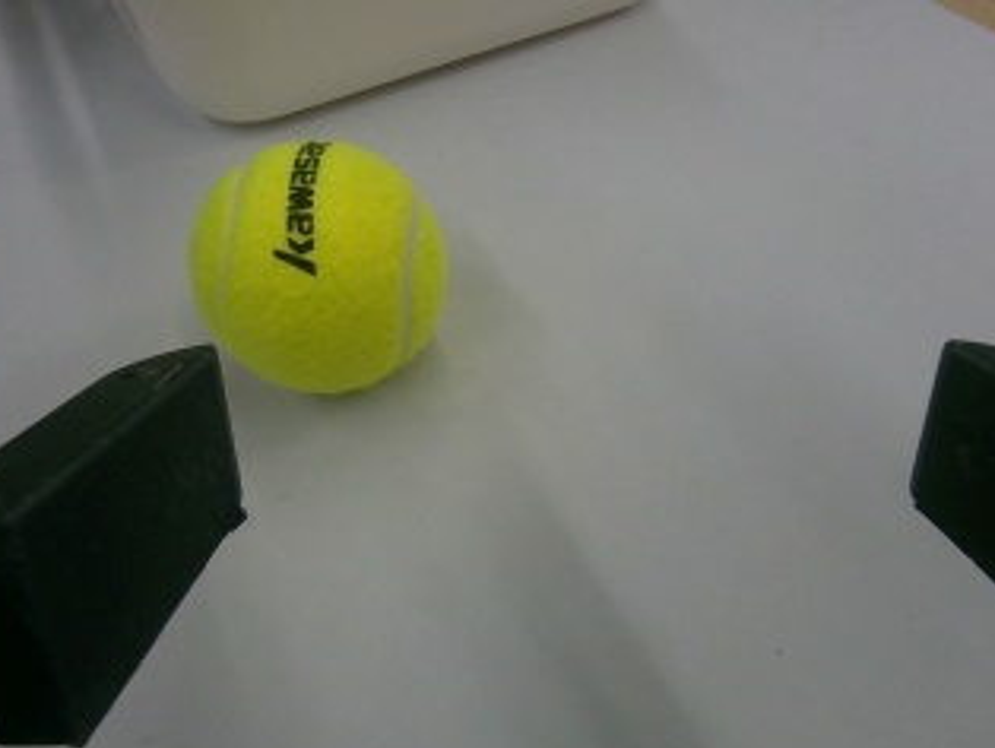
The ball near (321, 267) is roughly 6.1 centimetres across.
